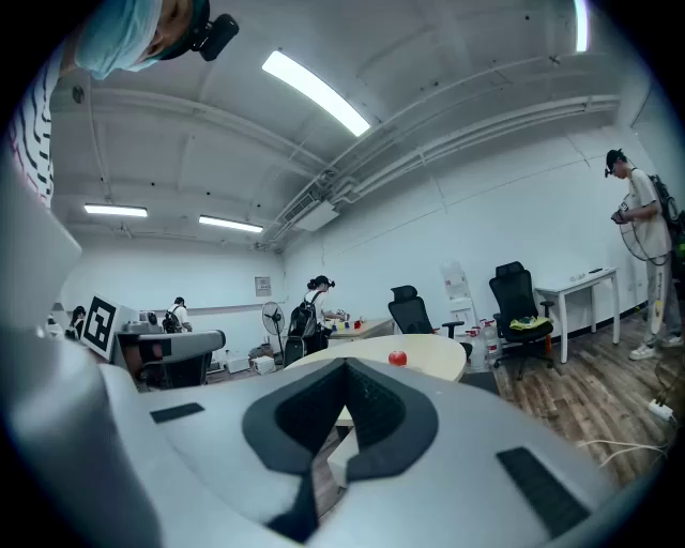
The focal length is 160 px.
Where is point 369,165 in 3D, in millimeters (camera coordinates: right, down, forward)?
(481, -2112, 2685)

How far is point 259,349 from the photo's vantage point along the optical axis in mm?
3695

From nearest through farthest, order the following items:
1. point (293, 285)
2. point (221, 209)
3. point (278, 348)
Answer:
point (221, 209) < point (278, 348) < point (293, 285)

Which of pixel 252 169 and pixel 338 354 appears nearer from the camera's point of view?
pixel 338 354

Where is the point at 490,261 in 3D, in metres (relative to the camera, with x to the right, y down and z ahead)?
(1.913, -0.205, 1.691)

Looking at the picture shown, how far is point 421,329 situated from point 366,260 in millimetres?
1674

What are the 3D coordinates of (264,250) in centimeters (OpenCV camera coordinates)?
(-243.2, -80.7, 464.9)

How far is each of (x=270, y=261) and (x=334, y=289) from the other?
2.500m

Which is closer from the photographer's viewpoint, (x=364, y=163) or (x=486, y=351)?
(x=486, y=351)

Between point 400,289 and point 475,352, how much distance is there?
1082 millimetres

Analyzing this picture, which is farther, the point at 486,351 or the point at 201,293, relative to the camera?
the point at 201,293

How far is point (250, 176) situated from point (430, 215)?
3211 millimetres

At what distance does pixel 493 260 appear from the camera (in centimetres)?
166.4

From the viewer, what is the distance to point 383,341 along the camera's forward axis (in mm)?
1169

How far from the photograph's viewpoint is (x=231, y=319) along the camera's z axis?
3594mm

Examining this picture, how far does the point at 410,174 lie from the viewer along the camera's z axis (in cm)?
244.8

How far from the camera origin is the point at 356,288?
309.7 cm

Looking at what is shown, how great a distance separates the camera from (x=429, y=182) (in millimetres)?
2239

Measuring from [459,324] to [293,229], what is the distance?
406.8cm

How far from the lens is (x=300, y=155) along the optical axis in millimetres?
2371

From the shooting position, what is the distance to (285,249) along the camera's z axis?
504.9cm

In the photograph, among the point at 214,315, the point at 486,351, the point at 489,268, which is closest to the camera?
the point at 486,351

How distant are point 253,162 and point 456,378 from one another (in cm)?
353.6
